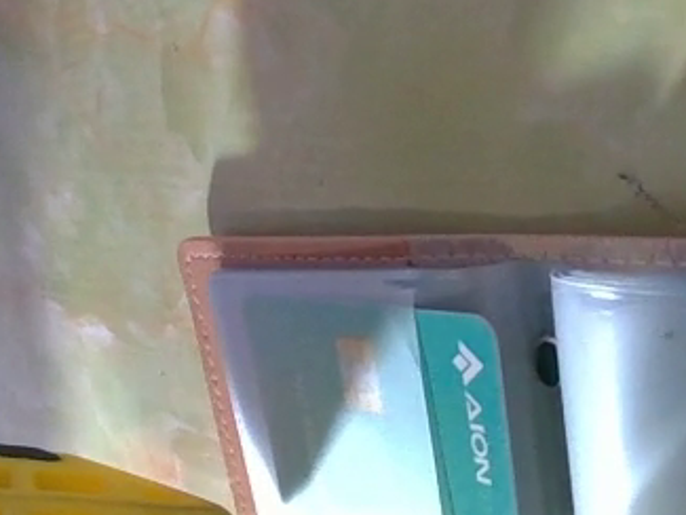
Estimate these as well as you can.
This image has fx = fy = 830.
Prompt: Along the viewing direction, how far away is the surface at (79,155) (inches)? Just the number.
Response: 7.5

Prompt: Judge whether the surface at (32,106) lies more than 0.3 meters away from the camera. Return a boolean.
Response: False

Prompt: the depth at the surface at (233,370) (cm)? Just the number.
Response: 14.5

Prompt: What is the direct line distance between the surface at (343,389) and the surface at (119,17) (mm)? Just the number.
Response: 87

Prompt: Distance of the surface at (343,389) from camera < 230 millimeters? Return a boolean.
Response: True

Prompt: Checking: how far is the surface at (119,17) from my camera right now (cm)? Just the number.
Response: 16.4

